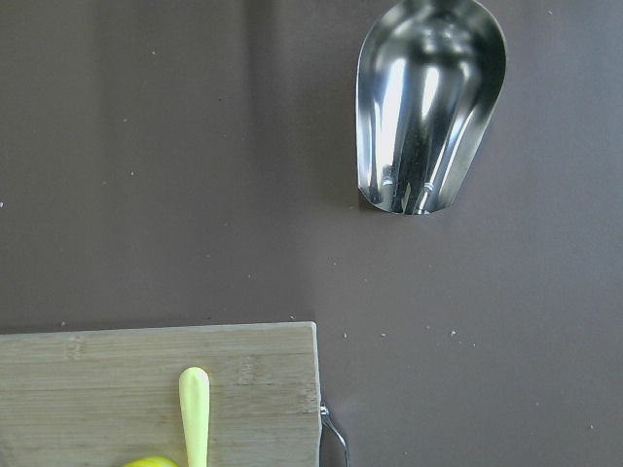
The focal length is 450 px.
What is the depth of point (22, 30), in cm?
36.3
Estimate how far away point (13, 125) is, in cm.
36.5
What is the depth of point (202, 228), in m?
0.35
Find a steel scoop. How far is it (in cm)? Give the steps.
Position in the image: (431, 107)
Endpoints: (355, 107), (494, 107)
Size in pixels = 494 − 355 = 139 px
True size ≈ 9.2 cm
Distance = focal length × true size ÷ size in pixels = 450 × 9.2 ÷ 139 = 29.8 cm
